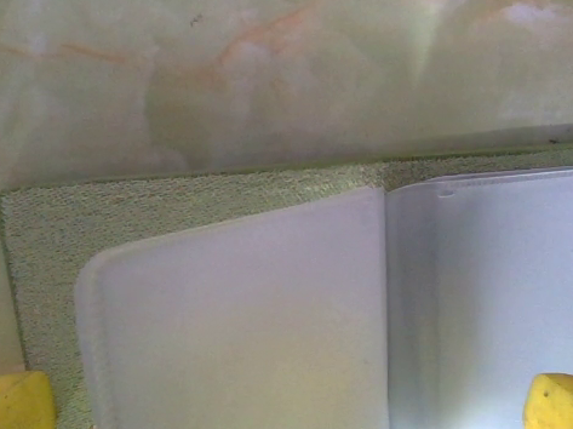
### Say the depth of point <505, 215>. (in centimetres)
about 10.8 centimetres

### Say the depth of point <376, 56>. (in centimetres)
about 10.3 centimetres

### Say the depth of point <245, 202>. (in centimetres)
about 9.7 centimetres

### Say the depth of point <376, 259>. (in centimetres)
about 10.5 centimetres

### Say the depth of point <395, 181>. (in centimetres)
about 10.4 centimetres

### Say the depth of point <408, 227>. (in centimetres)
about 10.5 centimetres

